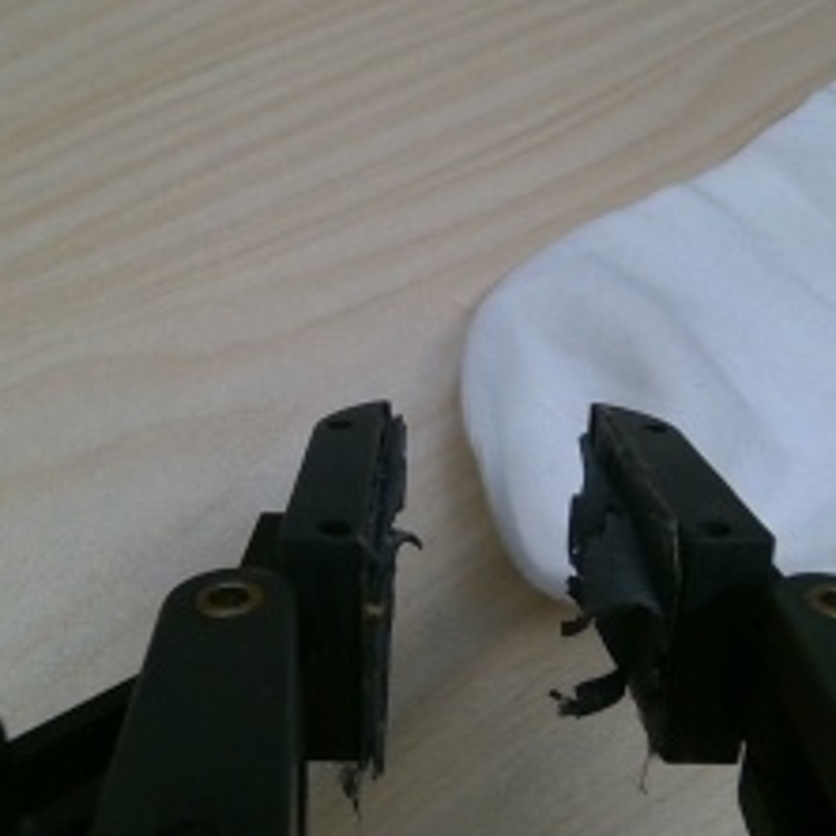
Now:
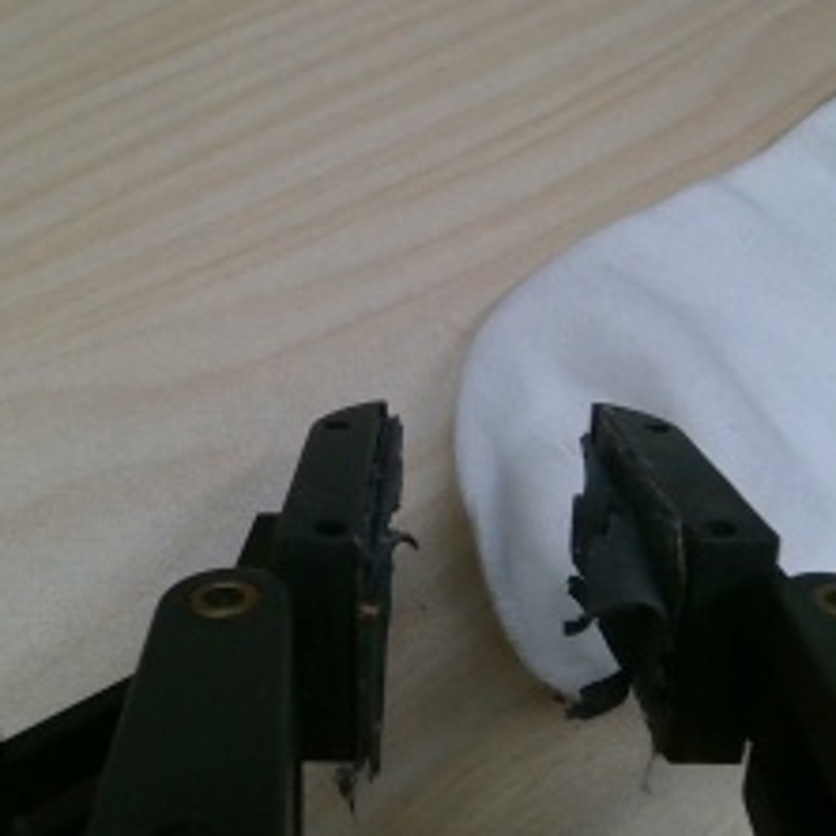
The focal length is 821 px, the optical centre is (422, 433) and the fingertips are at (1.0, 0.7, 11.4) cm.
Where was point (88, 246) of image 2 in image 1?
[133, 234]
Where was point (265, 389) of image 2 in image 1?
[294, 357]
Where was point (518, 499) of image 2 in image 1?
[522, 448]
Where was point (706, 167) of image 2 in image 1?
[677, 172]
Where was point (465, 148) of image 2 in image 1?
[465, 154]
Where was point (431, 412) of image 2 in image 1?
[438, 377]
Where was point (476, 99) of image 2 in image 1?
[474, 112]
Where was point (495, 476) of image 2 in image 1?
[499, 429]
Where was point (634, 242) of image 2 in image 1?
[615, 235]
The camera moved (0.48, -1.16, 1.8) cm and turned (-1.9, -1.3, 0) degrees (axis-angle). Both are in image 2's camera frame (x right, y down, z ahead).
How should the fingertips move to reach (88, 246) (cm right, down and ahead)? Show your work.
Same point in image 1: (133, 234)
Lens distortion: small
With the camera's turn undone = (133, 234) rotated by (1.9, 1.3, 0) degrees = (151, 207)
Parallax in x = 151 - 88 = 63 px
Pixels from centre = 151 - 422 = -271 px
Depth = (focal length · move right - pixels from centre · move ahead) / parallax = (821 · 0.48 - (-271) · 1.8) / 63 = (394.08 - (-487.8)) / 63 = 881.88 / 63 = 14.0 cm
Right of the camera = (x - centre x) · depth / focal length = (88 - 422) · 14.0 / 821 = -5.7 cm
Down from the camera = (y - centre y) · depth / focal length = (246 - 433) · 14.0 / 821 = -3.2 cm
From the fingertips = (right, down, depth) - fingertips = (-5.7, -3.2, 14.0) - (1.0, 0.7, 11.4) = (-6.7, -3.9, 2.6) cm
Would closing now pinch that exact spot? no
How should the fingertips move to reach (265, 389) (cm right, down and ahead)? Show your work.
Same point in image 1: (294, 357)
Lens distortion: small
With the camera's turn undone = (294, 357) rotated by (1.9, 1.3, 0) degrees = (313, 330)
Parallax in y = 330 - 389 = -59 px
Pixels from centre = 330 - 433 = -103 px
Depth = (focal length · move down - pixels from centre · move ahead) / parallax = (821 · (-1.16) - (-103) · 1.8) / (-59) = (-952.36 - (-185.4)) / (-59) = -766.96 / (-59) = 13.0 cm
Right of the camera = (x - centre x) · depth / focal length = (265 - 422) · 13.0 / 821 = -2.5 cm
Down from the camera = (y - centre y) · depth / focal length = (389 - 433) · 13.0 / 821 = -0.7 cm
From the fingertips = (right, down, depth) - fingertips = (-2.5, -0.7, 13.0) - (1.0, 0.7, 11.4) = (-3.5, -1.4, 1.6) cm
Would closing now pinch that exact spot? no
